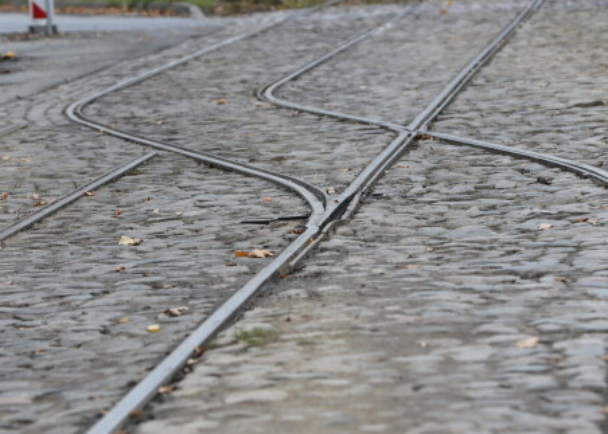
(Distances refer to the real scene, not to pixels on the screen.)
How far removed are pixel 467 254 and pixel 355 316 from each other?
214 centimetres

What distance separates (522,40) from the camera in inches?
1321

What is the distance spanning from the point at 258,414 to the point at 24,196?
357 inches

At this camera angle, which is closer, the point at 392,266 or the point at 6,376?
the point at 6,376

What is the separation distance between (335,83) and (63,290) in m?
14.7

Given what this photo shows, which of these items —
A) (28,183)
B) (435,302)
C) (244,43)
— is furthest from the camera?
(244,43)

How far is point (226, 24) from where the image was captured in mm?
44241

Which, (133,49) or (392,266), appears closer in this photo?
(392,266)

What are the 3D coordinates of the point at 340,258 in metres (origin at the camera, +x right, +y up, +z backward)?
(0.19, -0.22, -14.71)

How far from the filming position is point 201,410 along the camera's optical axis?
33.8ft

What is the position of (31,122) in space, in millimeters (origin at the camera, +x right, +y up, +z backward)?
(-2500, 864, -25677)

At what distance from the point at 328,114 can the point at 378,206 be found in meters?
7.47

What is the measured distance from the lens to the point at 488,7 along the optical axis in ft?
140

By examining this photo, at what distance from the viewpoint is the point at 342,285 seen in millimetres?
13660

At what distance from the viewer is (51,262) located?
50.4 feet

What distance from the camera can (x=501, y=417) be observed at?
9.86 m

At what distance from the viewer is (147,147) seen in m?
22.7

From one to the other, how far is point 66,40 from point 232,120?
17.5 metres

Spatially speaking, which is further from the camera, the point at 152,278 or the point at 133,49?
the point at 133,49

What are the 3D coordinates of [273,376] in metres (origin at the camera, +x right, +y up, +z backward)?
(-0.12, -0.63, -11.00)

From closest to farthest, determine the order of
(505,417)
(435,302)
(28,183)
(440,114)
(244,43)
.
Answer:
1. (505,417)
2. (435,302)
3. (28,183)
4. (440,114)
5. (244,43)

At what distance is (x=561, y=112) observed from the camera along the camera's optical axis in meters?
23.4

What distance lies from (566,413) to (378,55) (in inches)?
908
